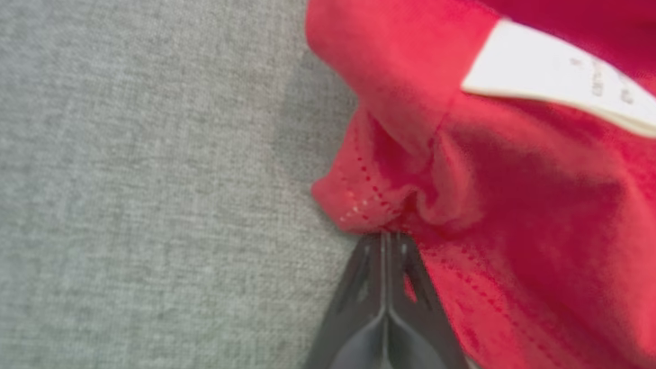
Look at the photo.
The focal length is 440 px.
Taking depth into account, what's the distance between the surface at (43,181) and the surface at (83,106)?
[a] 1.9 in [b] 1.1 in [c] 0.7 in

c

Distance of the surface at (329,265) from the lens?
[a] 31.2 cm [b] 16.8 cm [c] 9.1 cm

c

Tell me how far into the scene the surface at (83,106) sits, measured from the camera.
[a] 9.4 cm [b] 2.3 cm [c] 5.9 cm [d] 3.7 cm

a

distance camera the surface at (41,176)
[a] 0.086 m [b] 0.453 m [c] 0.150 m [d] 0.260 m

a

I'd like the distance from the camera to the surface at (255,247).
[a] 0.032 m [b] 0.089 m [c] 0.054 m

b

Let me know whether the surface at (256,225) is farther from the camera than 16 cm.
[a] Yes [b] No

b

